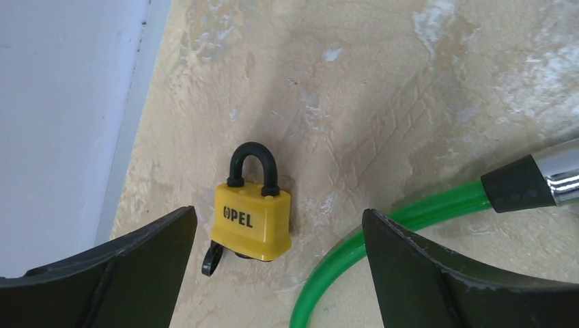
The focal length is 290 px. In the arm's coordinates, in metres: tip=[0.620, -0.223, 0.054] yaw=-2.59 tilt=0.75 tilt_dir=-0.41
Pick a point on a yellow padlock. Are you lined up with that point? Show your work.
Yellow padlock: at (250, 231)
Spot straight below the gripper: (304, 196)
Offset right in the picture ≈ -0.020 m
Offset up in the picture ≈ -0.016 m
Picture right, in the arm's axes = (cos(yaw), sin(yaw)) = (cos(-2.59), sin(-2.59)) = (-0.852, -0.524)
Picture up, in the arm's axes = (-sin(yaw), cos(yaw)) = (0.524, -0.852)
Move = offset right × picture right + offset up × picture up = -0.020 × (-0.852, -0.524) + (-0.016) × (0.524, -0.852) = (0.009, 0.024) m
Target = tip + move = (0.620, -0.223) + (0.009, 0.024) = (0.629, -0.199) m
Length of the move = √(0.009² + 0.024²) = 0.026 m
Lined up (within 0.02 m)? 0.026 ≥ 0.02, so no
